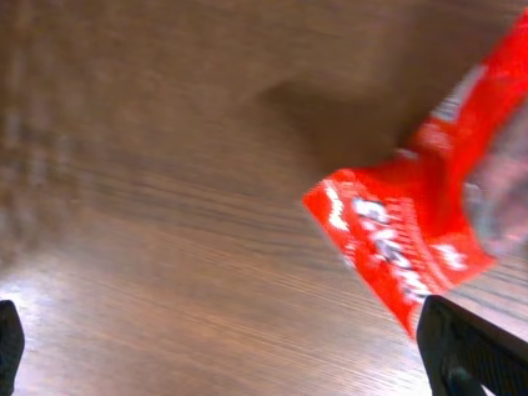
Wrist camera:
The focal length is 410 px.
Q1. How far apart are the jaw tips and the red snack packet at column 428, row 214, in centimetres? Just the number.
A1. 14.6

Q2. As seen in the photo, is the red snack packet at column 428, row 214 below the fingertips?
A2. no

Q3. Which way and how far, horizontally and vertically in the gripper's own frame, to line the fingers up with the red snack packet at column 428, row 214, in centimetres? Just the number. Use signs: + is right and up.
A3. [10.1, -3.1]

